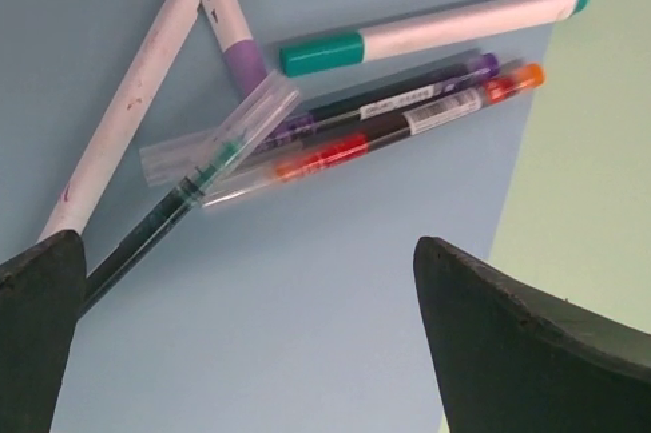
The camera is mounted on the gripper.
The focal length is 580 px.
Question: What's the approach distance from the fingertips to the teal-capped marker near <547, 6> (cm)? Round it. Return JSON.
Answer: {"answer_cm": 11}

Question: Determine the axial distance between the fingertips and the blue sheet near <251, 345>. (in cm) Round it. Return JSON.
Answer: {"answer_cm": 1}

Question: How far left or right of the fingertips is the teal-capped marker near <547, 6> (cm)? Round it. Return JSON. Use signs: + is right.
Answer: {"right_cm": 12}

